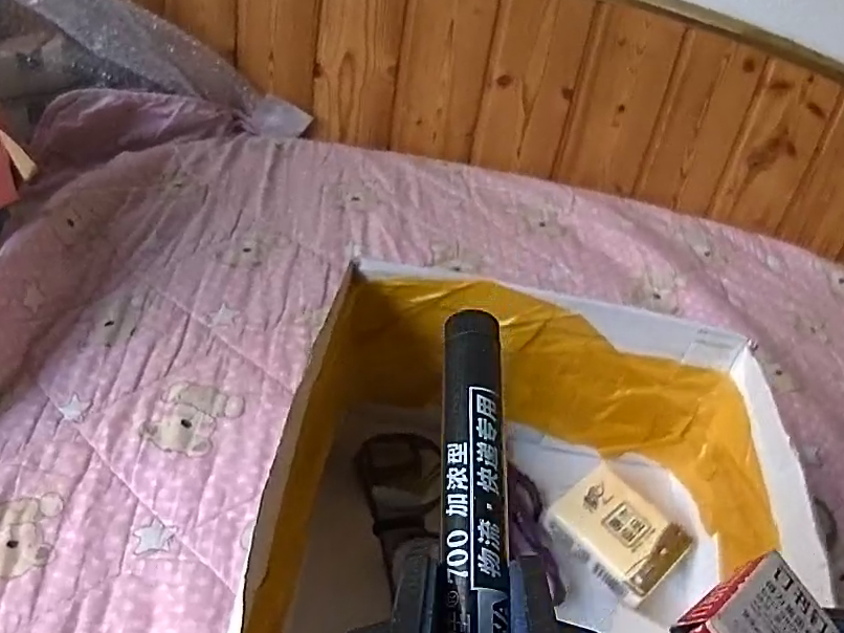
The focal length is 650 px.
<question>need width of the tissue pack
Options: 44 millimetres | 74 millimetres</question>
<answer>74 millimetres</answer>
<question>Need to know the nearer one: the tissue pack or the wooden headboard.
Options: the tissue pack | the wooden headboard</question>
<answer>the tissue pack</answer>
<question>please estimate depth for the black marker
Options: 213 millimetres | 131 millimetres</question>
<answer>131 millimetres</answer>
